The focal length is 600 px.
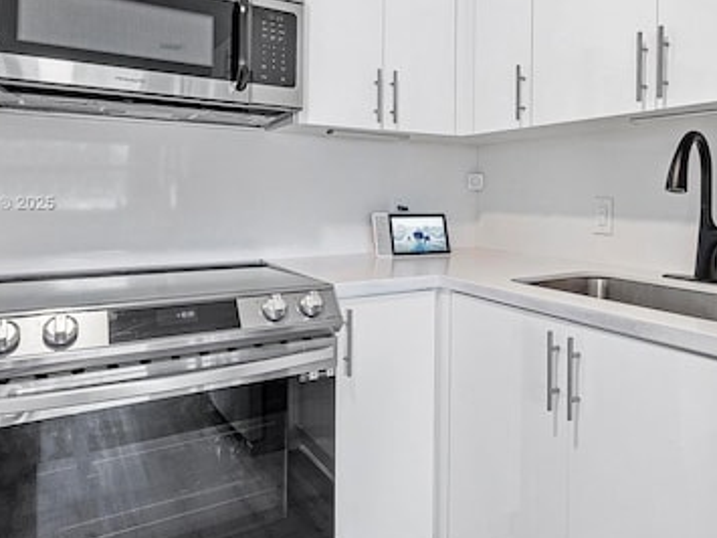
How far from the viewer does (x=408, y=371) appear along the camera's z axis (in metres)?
1.78

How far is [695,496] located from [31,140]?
1.92 meters

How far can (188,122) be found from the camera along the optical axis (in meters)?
2.02

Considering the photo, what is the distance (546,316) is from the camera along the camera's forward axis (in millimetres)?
1427

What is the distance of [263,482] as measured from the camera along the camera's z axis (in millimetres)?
1598

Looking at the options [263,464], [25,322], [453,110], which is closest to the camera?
[25,322]

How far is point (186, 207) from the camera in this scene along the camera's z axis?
2064mm

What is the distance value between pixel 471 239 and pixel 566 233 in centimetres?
55

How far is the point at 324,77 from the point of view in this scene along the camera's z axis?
6.14 ft

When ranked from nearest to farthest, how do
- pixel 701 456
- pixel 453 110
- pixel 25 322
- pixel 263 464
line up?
pixel 701 456, pixel 25 322, pixel 263 464, pixel 453 110

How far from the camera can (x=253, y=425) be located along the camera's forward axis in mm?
1567

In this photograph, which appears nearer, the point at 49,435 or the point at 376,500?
the point at 49,435

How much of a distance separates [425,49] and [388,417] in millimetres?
1230

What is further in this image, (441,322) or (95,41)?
(441,322)

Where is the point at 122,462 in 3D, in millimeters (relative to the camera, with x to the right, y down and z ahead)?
(-495, 406, 1429)

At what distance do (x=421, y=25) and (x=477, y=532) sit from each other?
1620 mm

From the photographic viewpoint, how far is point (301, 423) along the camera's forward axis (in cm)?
161

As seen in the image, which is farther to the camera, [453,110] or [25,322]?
[453,110]

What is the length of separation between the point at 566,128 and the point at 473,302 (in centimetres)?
70

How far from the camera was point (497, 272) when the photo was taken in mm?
1873

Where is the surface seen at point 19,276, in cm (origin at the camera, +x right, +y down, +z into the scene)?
(-93, 1, 183)

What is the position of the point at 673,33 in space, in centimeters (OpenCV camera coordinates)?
(78, -58, 134)

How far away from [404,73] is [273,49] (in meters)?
0.49
